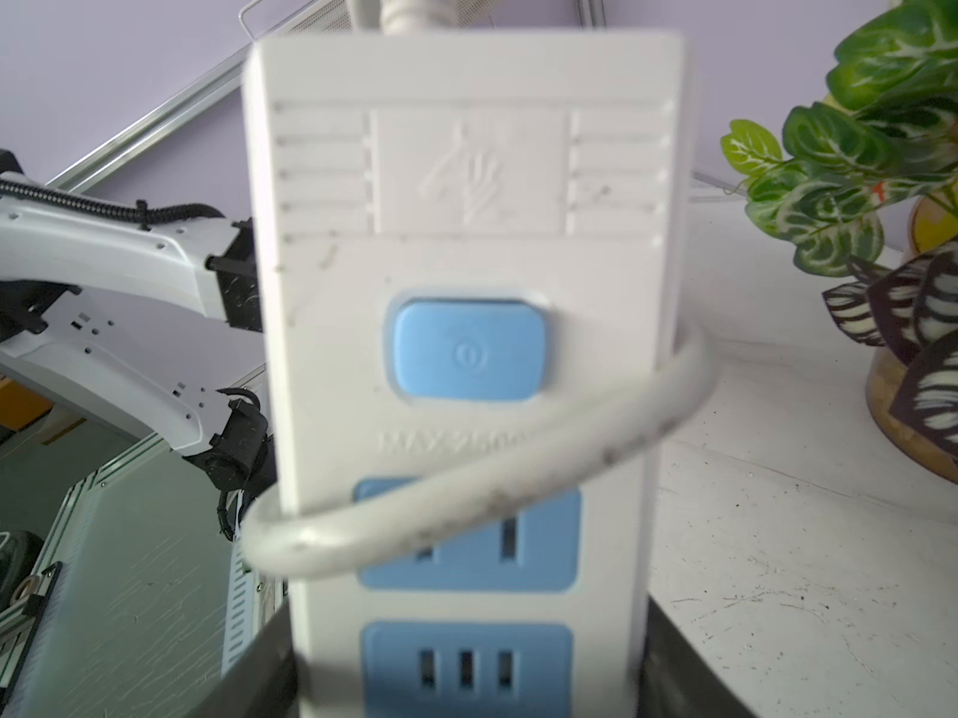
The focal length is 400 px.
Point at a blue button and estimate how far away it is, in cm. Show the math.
Location: (466, 347)
Opposite edges: (392, 349), (545, 351)
Size in pixels = sqrt((545 - 392)^2 + (351 - 349)^2) = 153 px
Real size: about 2.1 cm
Depth = focal length * real size / size in pixels = 400 * 2.1 / 153 = 5.5 cm
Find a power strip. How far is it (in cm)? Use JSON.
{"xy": [470, 170], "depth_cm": 5.1}
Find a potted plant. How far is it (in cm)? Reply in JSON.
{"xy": [930, 118], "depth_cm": 20.2}
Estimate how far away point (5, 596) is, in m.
0.799
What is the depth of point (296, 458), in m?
0.058
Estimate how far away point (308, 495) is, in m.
0.060
